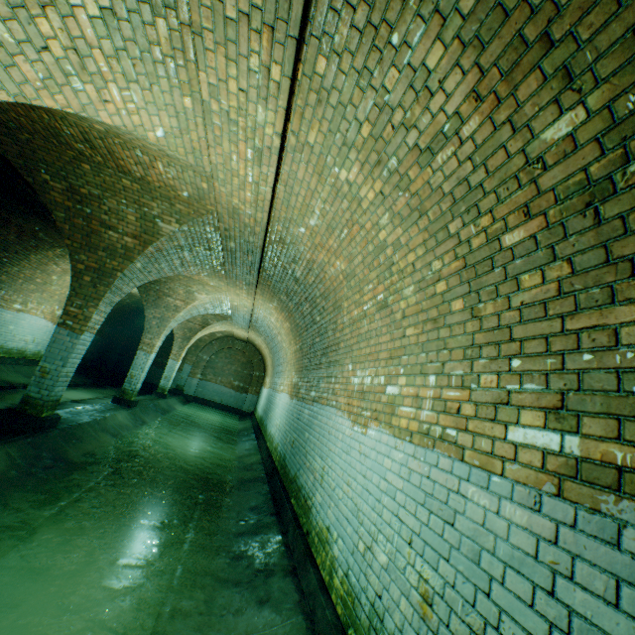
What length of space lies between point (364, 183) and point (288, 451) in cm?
572

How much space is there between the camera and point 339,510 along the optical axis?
3.44 metres

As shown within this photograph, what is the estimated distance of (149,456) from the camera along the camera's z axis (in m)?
7.70

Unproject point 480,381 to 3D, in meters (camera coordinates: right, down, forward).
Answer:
(1.03, 0.40, 2.00)

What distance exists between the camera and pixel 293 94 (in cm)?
284

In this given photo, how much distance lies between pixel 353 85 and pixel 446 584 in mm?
3396

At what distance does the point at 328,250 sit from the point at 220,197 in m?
1.77

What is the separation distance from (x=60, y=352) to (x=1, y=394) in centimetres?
558

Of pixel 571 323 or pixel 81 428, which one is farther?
pixel 81 428

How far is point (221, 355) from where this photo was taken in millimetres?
21094

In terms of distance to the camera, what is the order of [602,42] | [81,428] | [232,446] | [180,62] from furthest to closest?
[232,446], [81,428], [180,62], [602,42]

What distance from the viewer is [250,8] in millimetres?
2180

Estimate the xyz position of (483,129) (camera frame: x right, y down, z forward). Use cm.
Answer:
(99, -111, 188)

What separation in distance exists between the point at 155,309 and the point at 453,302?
35.1 feet

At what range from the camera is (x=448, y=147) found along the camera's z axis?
7.02 ft

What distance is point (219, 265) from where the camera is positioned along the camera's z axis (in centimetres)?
780

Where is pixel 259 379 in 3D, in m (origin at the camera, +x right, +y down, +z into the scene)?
(-3.82, 4.09, 20.92)

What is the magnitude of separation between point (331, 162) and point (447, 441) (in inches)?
108

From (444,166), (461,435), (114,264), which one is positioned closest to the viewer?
(461,435)

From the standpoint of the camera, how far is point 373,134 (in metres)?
2.64

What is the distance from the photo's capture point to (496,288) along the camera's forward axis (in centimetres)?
200

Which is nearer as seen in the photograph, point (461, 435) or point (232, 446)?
point (461, 435)

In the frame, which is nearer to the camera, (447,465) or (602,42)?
(602,42)
